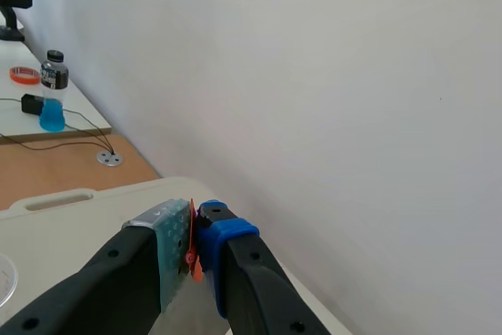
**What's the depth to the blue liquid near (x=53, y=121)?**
Close to 101.3 centimeters.

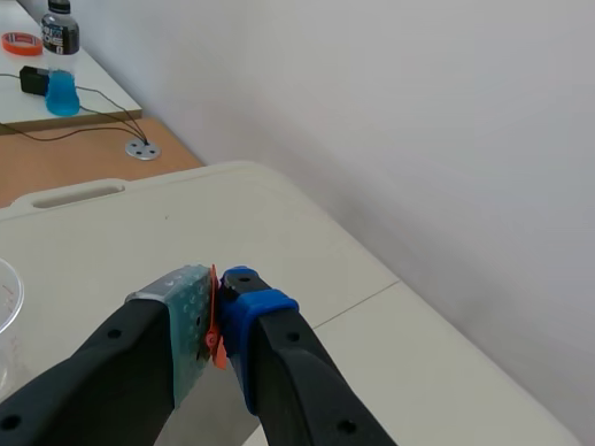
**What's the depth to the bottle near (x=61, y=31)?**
Close to 83.3 centimeters.

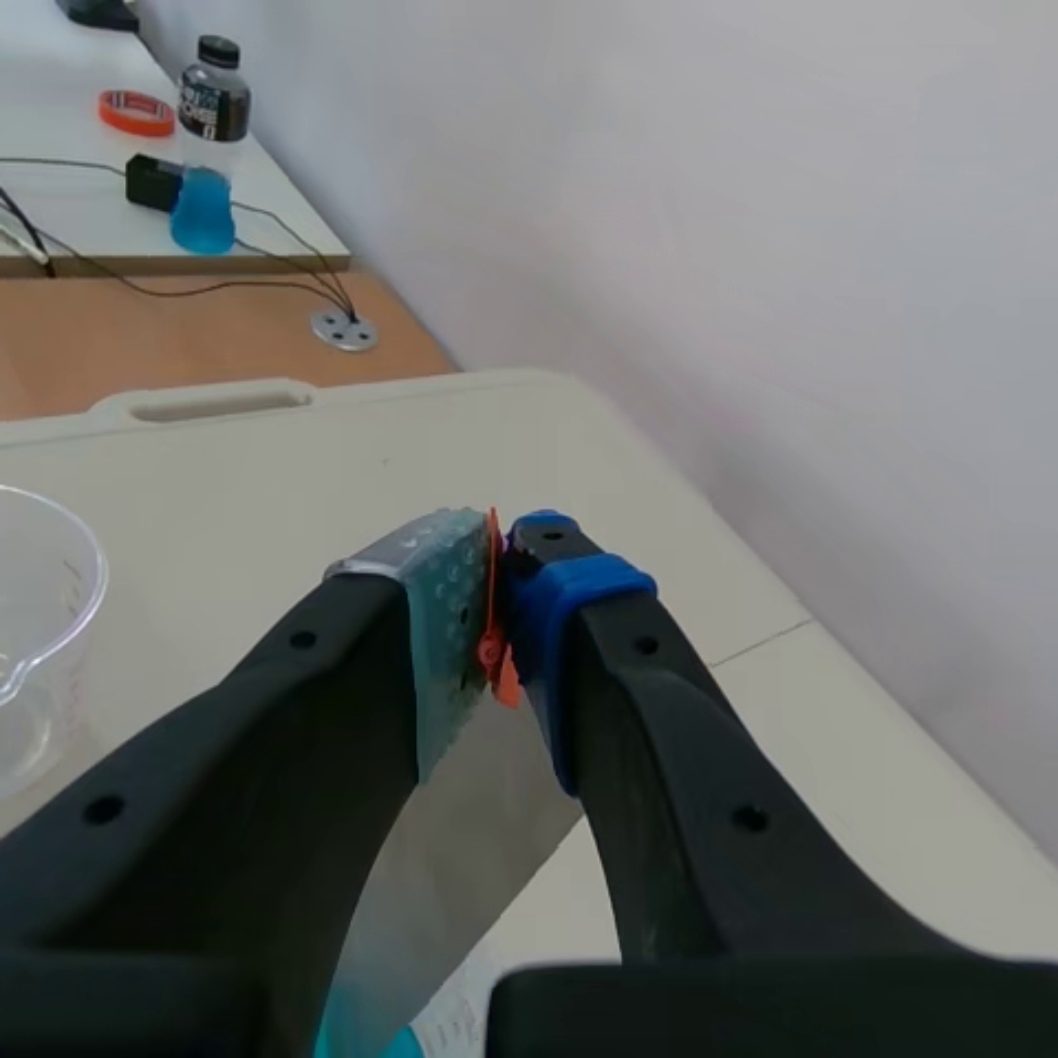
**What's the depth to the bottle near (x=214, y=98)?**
Close to 85.3 centimeters.

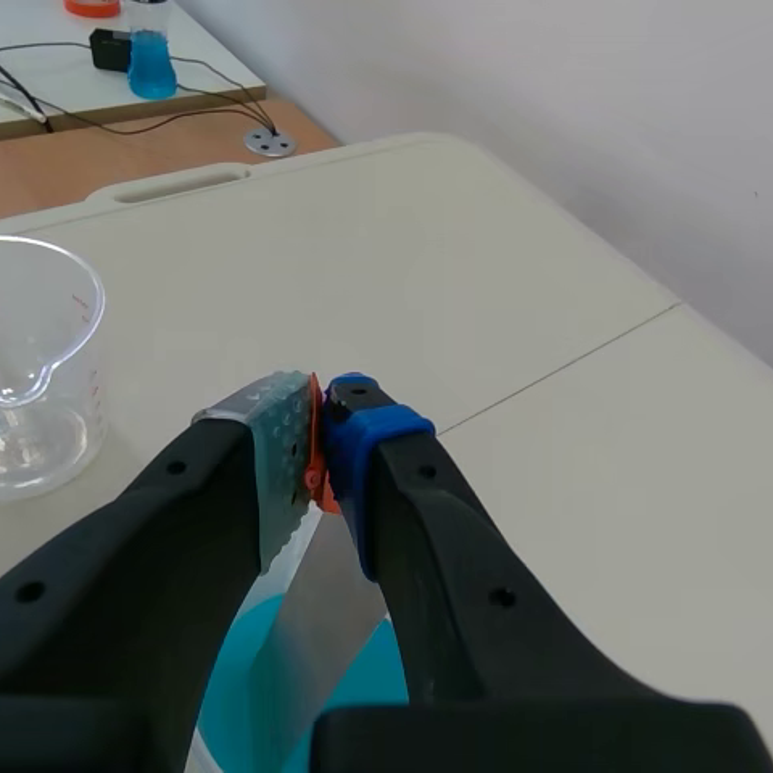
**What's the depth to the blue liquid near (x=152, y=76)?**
Close to 90.1 centimeters.

